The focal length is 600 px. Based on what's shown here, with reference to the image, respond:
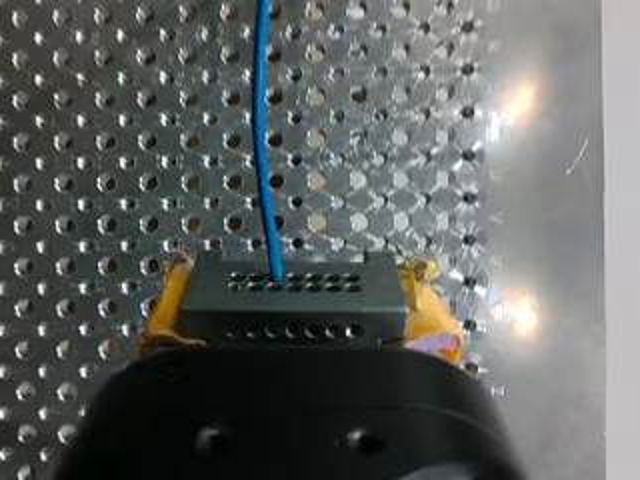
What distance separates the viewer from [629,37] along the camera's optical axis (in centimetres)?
30.4

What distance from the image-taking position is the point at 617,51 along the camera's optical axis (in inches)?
11.95

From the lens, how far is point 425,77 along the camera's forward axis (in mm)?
293

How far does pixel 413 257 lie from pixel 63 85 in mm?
188

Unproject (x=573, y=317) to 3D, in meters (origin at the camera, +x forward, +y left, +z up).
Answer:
(0.295, -0.122, -0.037)

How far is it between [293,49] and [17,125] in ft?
0.451

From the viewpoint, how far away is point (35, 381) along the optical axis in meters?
0.286

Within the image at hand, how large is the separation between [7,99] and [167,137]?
0.079 metres

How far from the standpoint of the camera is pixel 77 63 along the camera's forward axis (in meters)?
0.288

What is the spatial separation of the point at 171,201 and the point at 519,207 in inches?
6.62

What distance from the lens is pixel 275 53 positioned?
29.2 cm

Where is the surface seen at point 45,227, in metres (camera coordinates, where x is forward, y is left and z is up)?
(0.287, 0.133, 0.006)

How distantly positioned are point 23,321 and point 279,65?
17.4 centimetres

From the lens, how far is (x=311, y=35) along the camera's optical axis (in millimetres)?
289

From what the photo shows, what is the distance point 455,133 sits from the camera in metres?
0.292

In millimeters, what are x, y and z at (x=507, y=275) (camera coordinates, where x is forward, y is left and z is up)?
(295, -90, -17)

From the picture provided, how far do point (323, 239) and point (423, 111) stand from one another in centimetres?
7.8

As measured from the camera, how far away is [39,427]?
0.939 ft
